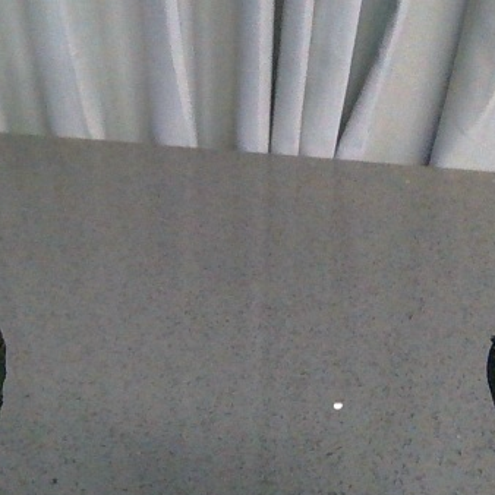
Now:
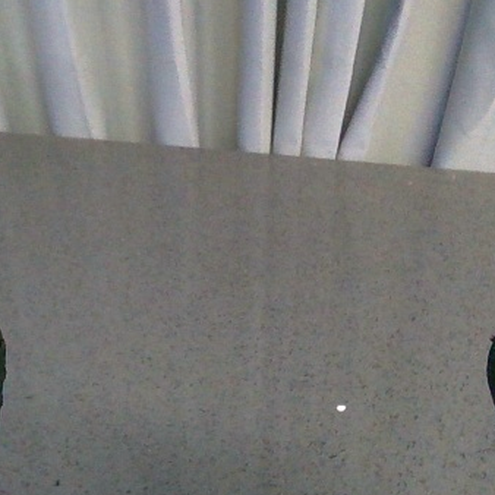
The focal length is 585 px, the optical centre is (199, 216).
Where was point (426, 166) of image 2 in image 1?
[424, 164]
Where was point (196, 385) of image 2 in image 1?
[194, 384]
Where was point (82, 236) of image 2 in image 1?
[80, 236]
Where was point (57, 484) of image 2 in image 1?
[55, 482]
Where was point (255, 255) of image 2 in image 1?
[253, 254]
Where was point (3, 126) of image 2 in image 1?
[2, 127]
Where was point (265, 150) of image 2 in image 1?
[263, 149]
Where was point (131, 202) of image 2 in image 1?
[129, 202]
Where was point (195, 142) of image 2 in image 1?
[193, 142]
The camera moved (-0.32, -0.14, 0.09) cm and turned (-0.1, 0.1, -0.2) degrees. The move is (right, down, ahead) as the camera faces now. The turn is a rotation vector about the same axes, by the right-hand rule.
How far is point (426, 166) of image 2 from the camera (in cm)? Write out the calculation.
Match in image 1: (424, 164)
Lens distortion: small
Corrected for the turn = (424, 164) rotated by (0.1, -0.1, 0.2) degrees = (423, 164)
Disparity in x = 423 - 426 = -3 px, too small to triangulate
Depth by eye ≈ 65.5 cm
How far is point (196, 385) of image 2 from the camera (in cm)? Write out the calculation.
Match in image 1: (194, 384)
Lens distortion: small
Corrected for the turn = (194, 384) rotated by (0.1, -0.1, 0.2) degrees = (192, 383)
Disparity in x = 192 - 196 = -4 px, too small to triangulate
Depth by eye ≈ 39.8 cm
